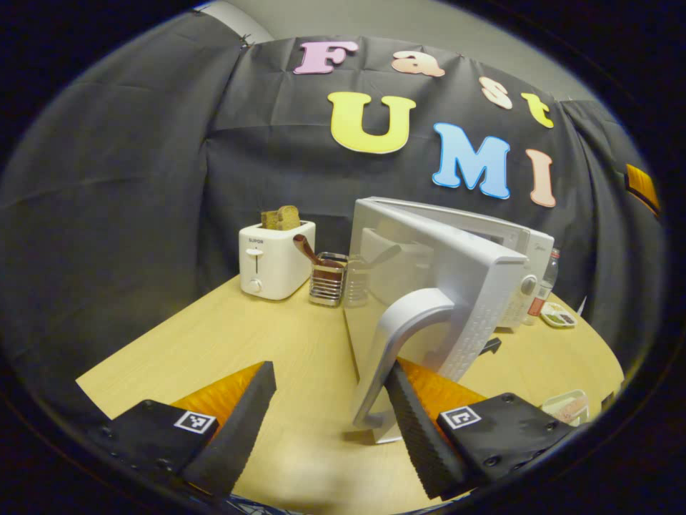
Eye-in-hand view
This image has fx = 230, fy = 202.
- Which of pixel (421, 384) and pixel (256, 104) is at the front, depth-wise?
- pixel (421, 384)
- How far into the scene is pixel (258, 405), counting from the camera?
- approximately 9.4 cm
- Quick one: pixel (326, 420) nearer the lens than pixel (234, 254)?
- yes
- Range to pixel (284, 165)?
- approximately 80.8 cm
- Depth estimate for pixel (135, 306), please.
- approximately 51.7 cm
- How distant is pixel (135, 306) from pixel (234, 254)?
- approximately 50.5 cm
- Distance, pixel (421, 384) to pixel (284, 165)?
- approximately 90.0 cm
